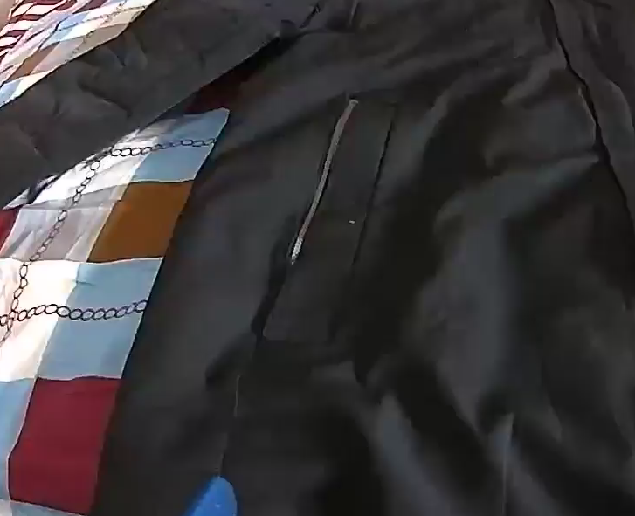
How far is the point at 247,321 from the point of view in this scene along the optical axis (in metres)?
0.24

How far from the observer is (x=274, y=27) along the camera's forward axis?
0.38 metres

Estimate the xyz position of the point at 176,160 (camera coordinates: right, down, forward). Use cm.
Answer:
(-10.0, -6.8, 36.3)

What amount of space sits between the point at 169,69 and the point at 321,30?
12.1 centimetres

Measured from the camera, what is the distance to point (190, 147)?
1.217 feet

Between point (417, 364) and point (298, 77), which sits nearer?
point (417, 364)

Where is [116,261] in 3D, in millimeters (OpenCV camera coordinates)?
(-120, -1, 304)

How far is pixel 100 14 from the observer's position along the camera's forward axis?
22.69 inches

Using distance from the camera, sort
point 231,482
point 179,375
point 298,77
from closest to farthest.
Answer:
1. point 231,482
2. point 179,375
3. point 298,77

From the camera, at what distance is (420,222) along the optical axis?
0.855 feet

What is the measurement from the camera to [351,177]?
0.962ft

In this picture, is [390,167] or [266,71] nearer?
[390,167]

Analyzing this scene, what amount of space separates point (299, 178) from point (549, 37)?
257mm

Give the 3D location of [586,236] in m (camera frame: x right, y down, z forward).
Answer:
(0.129, -0.013, 0.237)

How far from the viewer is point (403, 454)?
18.1 centimetres

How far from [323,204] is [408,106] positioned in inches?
3.63

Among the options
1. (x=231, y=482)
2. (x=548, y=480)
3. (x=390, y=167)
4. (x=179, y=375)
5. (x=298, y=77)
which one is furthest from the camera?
(x=298, y=77)

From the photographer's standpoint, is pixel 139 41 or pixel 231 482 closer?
pixel 231 482

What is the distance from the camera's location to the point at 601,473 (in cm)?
16.0

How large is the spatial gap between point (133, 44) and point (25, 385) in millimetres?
287

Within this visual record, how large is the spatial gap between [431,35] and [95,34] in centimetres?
38.2

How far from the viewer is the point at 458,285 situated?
0.746 feet

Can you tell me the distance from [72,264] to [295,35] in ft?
0.75
